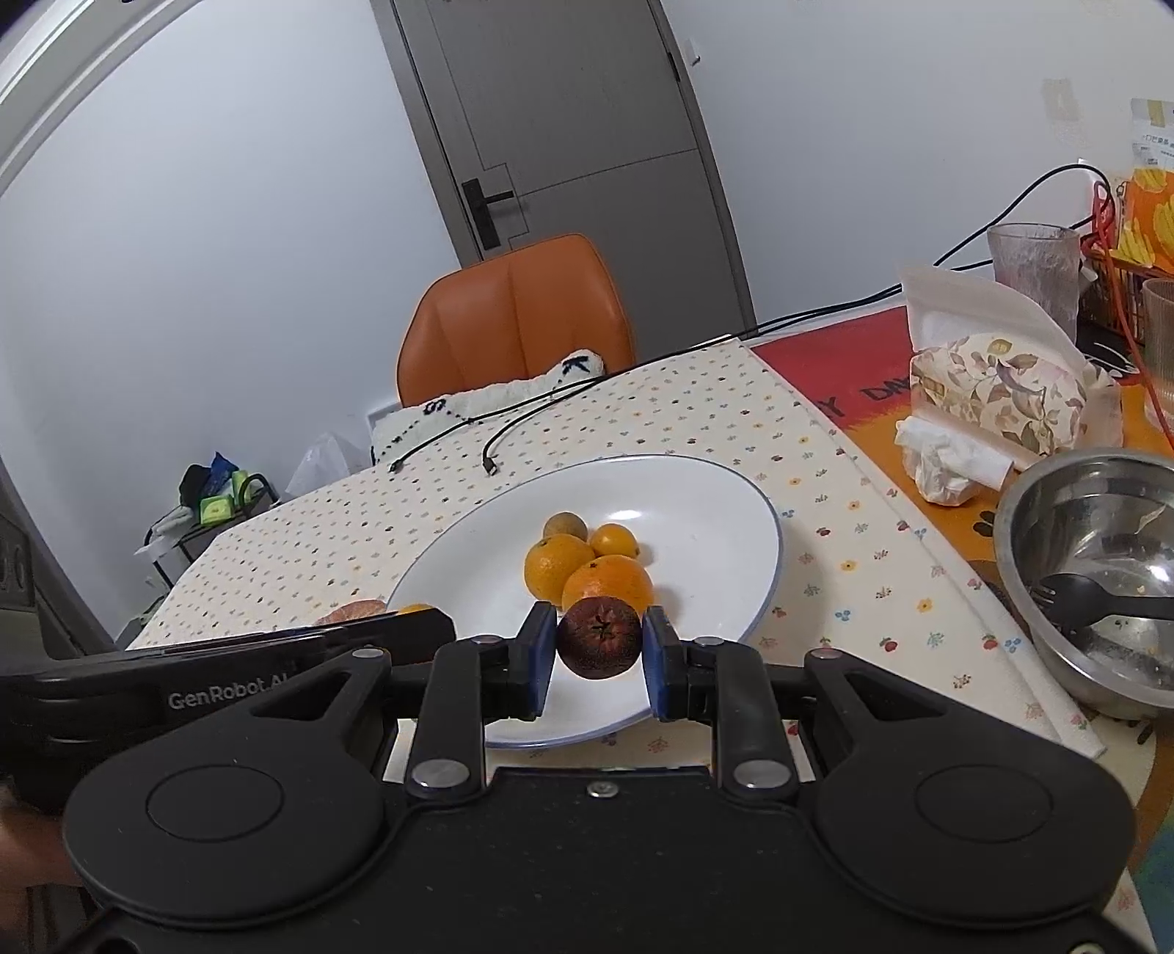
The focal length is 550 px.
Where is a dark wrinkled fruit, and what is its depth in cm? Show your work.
Location: (596, 643)
Edge pixels: (598, 596), (598, 679)
Apparent size = 679 - 596 = 83 px
True size ≈ 2.0 cm
Depth = focal length · true size / apparent size = 550 · 2.0 / 83 = 13.3 cm
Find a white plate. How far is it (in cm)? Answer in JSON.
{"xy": [706, 531], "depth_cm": 28.9}
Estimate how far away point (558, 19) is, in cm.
128.5
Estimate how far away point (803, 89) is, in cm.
90.5
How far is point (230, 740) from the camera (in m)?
0.053
